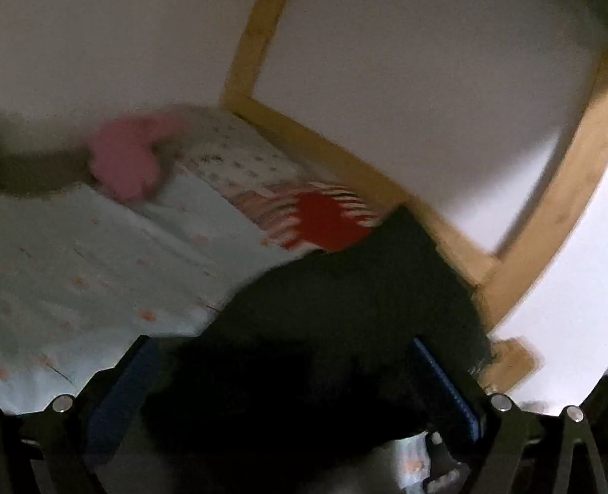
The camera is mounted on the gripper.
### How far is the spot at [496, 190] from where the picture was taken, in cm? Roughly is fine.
60 centimeters

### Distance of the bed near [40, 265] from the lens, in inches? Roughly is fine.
15 inches

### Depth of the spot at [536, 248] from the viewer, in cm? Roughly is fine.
52 centimeters

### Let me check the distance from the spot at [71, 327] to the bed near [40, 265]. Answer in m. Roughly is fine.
0.16 meters

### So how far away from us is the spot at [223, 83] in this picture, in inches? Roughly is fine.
39 inches

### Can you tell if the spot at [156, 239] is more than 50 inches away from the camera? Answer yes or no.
no

